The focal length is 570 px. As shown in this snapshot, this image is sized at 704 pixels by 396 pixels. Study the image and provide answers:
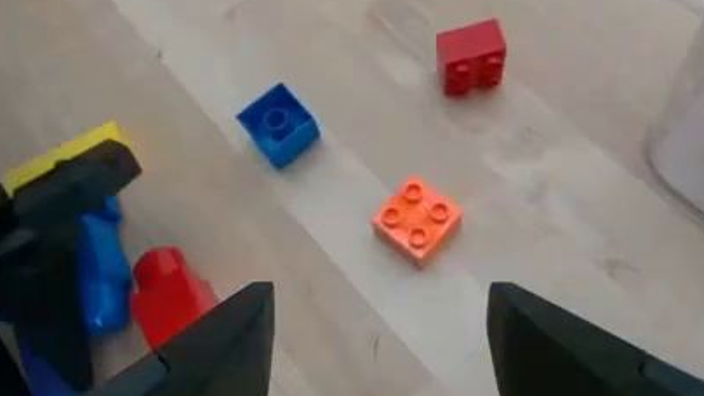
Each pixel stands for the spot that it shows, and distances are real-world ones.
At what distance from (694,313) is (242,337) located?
0.247 m

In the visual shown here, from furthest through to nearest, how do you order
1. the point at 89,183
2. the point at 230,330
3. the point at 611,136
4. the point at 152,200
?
1. the point at 152,200
2. the point at 611,136
3. the point at 89,183
4. the point at 230,330

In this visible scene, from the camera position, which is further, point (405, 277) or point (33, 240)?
point (405, 277)

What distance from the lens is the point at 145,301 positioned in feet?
0.866

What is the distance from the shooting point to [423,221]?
0.887 feet

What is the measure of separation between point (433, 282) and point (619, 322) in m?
0.085

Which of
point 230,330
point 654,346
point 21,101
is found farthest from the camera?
point 21,101

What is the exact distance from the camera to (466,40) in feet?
0.951

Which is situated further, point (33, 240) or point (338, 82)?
point (338, 82)

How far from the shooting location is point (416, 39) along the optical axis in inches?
13.09

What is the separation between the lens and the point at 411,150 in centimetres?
30.7

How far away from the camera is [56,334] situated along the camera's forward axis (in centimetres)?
24.9

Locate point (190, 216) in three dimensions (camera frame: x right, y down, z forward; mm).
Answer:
(-90, 10, 311)

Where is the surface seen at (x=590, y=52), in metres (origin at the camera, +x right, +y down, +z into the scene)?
(0.129, -0.079, 0.312)

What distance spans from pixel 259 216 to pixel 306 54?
0.343 feet

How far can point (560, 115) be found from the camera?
0.302m

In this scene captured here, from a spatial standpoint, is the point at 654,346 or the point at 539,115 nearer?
the point at 654,346

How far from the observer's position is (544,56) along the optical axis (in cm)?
31.6

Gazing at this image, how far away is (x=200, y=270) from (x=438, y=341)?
129mm

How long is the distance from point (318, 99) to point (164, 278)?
133 millimetres

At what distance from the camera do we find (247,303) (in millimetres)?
92

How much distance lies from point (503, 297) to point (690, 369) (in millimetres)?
201

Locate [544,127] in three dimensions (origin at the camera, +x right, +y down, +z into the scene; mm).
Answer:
(101, -37, 301)
